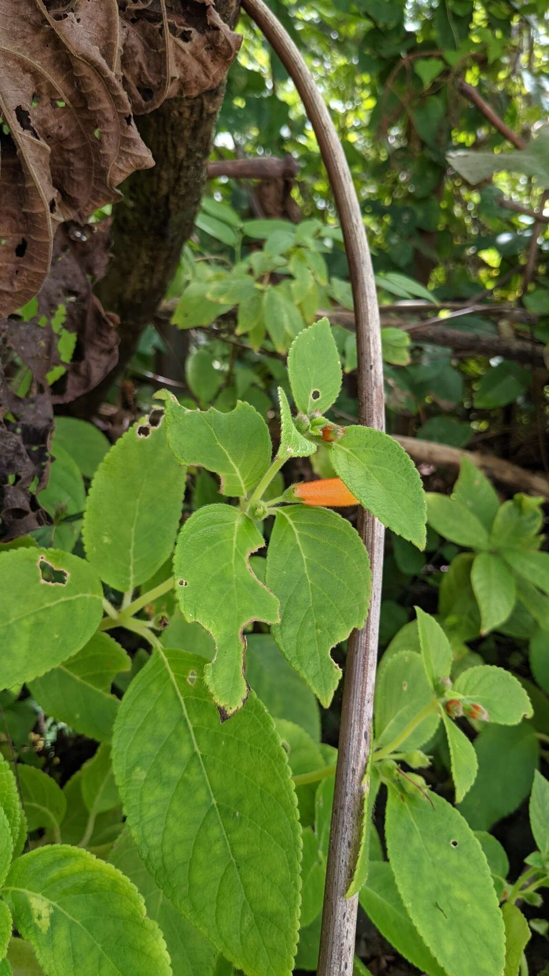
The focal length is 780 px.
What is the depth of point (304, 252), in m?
0.508
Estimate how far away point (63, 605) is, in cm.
27.1
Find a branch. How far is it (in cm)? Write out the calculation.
Position in the image: (491, 114)
Edge pixels: (459, 82), (523, 148)
Size in pixels = √((523 - 459)² + (148 - 82)²) = 92 px
Real size ≈ 9.1 cm
Depth = focal length × real size / size in pixels = 780 × 9.1 / 92 = 77.2 cm
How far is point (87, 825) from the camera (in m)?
0.342
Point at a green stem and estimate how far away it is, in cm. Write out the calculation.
Position in the image: (406, 731)
Edge pixels: (374, 761), (437, 701)
Size in pixels = √((437 - 374)² + (761 - 701)²) = 87 px
Real size ≈ 3.3 cm
Depth = focal length × real size / size in pixels = 780 × 3.3 / 87 = 29.6 cm
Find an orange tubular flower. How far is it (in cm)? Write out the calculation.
Position in the image: (325, 493)
Edge pixels: (293, 489), (358, 499)
Size in pixels = √((358 - 293)² + (499 - 489)²) = 66 px
Real size ≈ 2.2 cm
Depth = focal length × real size / size in pixels = 780 × 2.2 / 66 = 26.0 cm
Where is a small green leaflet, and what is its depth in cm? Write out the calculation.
Position in the image: (223, 593)
Edge pixels: (213, 504), (232, 712)
Size in pixels = √((232 - 213)² + (712 - 504)²) = 209 px
Real size ≈ 6.1 cm
Depth = focal length × real size / size in pixels = 780 × 6.1 / 209 = 22.8 cm
